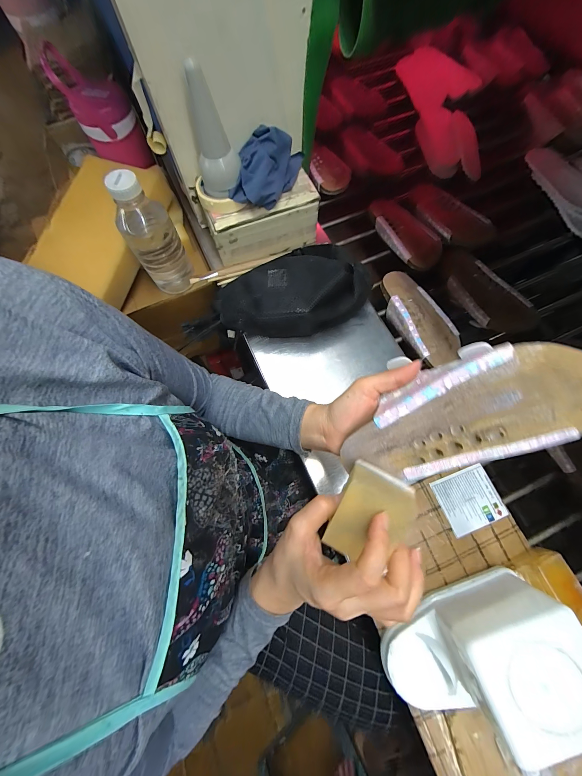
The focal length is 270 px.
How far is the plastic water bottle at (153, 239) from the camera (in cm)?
49.8
